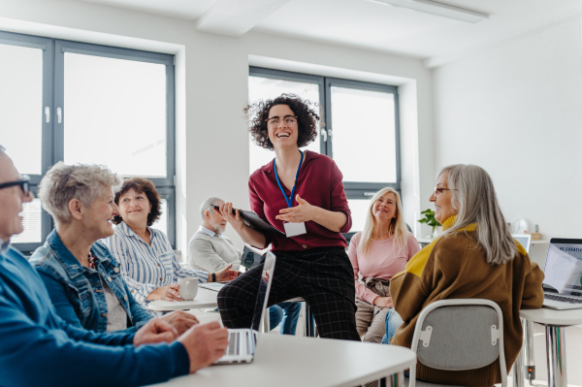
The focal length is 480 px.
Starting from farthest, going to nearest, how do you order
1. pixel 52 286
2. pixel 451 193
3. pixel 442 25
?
pixel 442 25
pixel 451 193
pixel 52 286

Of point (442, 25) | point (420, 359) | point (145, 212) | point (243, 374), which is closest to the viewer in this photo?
point (243, 374)

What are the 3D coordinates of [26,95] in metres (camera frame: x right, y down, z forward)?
(-2.35, -0.87, 4.24)

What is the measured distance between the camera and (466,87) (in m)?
5.80

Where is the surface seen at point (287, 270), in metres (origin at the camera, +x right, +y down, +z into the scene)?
(-0.02, 0.34, 2.15)

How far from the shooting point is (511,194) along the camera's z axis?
5234mm

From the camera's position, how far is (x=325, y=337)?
2025 millimetres

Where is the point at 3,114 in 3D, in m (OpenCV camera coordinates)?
(-2.50, -0.68, 4.14)

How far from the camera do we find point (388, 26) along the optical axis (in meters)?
5.01

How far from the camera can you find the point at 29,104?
4.25 metres

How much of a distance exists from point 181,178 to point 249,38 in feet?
5.37

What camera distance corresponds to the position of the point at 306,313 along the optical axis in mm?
2541

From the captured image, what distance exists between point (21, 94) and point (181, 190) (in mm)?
1625

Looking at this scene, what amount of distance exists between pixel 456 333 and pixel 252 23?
3.63m

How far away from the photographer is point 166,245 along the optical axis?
8.95 ft

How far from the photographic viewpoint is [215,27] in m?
4.59

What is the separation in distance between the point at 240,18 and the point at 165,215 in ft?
6.72

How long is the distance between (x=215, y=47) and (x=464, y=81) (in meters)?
3.05

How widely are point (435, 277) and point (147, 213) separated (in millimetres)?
1698

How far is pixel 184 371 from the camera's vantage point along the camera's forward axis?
3.30 ft

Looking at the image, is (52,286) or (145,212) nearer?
(52,286)

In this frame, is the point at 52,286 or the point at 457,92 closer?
the point at 52,286

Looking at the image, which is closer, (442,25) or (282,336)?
(282,336)
